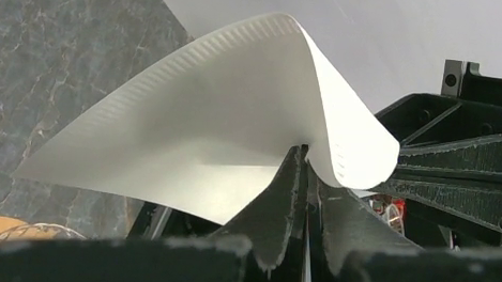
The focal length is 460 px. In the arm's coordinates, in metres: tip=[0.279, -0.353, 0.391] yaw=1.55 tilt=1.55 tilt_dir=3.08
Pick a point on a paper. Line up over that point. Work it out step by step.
Paper: at (178, 144)
Where the gripper would land: (186, 190)
Offset right in the image ≈ -0.013 m
Offset up in the image ≈ 0.011 m
Image right, in the arm's axes = (cos(yaw), sin(yaw)) = (cos(1.55), sin(1.55)) = (0.021, 1.000)
Image up, in the arm's axes = (-sin(yaw), cos(yaw)) = (-1.000, 0.021)
Move = offset right · image right + offset up · image up = -0.013 · (0.021, 1.000) + 0.011 · (-1.000, 0.021) = (-0.011, -0.013) m
New position = tip + move = (0.279, -0.353) + (-0.011, -0.013) = (0.268, -0.366) m
Length of the move = √((-0.011)² + (-0.013)²) = 0.017 m
Already lined up (within 0.02 m)? 0.017 < 0.02, so yes
